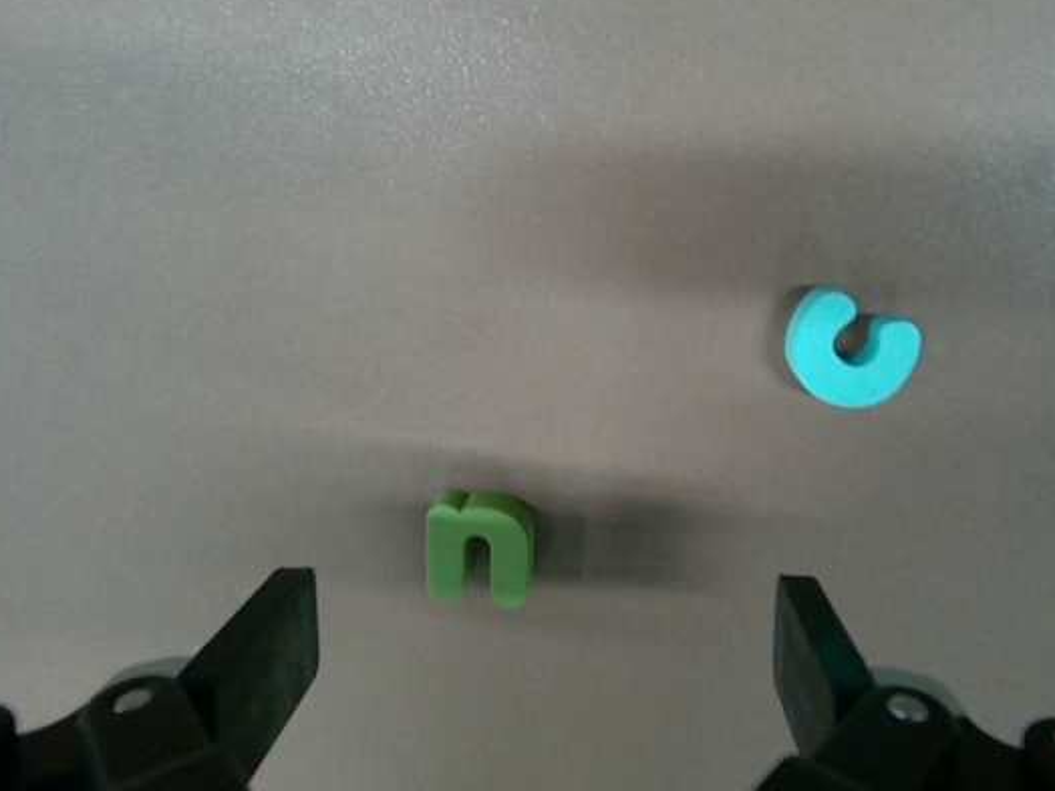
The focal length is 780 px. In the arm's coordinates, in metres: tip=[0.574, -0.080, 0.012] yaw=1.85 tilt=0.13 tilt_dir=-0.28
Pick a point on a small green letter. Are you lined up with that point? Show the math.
Small green letter: pixel (462, 518)
Spot straight below the gripper: (557, 568)
Gap right in the picture ≈ -0.019 m
Gap up in the picture ≈ 0.016 m
Picture right, in the arm's axes = (cos(yaw), sin(yaw)) = (cos(1.85), sin(1.85)) = (-0.276, 0.961)
Picture up, in the arm's axes = (-sin(yaw), cos(yaw)) = (-0.961, -0.276)
Move = gap right · picture right + gap up · picture up = -0.019 · (-0.276, 0.961) + 0.016 · (-0.961, -0.276) = (-0.010, -0.023) m
Target = tip + move = (0.574, -0.080) + (-0.010, -0.023) = (0.564, -0.103) m
Length of the move = √((-0.010)² + (-0.023)²) = 0.025 m
Lined up (within 0.02 m)? 0.025 ≥ 0.02, so no
